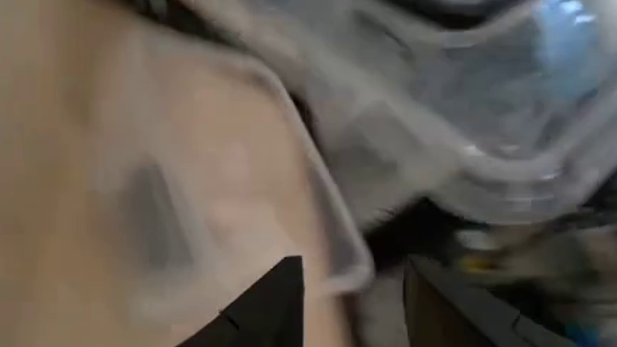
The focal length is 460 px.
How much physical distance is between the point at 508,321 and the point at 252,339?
0.040 metres

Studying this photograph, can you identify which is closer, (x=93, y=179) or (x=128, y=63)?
(x=93, y=179)

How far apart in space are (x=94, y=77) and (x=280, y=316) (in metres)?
0.542

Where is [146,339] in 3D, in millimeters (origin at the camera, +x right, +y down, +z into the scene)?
(-141, 145, 392)

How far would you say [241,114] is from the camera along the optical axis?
0.703 meters

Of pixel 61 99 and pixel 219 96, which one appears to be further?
pixel 219 96

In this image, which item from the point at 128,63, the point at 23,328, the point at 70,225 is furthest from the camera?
the point at 128,63

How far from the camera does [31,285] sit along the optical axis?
0.353 m

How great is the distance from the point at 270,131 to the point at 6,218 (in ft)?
1.376

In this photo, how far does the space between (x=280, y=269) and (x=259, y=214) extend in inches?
19.91

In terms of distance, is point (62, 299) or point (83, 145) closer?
point (62, 299)

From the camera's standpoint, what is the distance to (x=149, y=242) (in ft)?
1.487

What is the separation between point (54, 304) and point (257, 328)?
358 mm

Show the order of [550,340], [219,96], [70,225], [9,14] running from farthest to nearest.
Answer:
1. [219,96]
2. [9,14]
3. [70,225]
4. [550,340]

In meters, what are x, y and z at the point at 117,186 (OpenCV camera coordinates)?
(-0.195, 0.013, 0.467)

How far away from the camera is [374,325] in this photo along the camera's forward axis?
0.586 metres

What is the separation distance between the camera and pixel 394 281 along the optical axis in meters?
0.655

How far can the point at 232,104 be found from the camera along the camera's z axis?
27.69 inches

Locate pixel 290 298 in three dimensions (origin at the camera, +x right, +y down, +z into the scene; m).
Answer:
(-0.003, 0.022, 0.080)

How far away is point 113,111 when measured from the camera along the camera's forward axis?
524 millimetres

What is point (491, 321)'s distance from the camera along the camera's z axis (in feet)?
0.232

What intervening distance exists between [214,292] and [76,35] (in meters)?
0.352

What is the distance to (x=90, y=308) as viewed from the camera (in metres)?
0.374
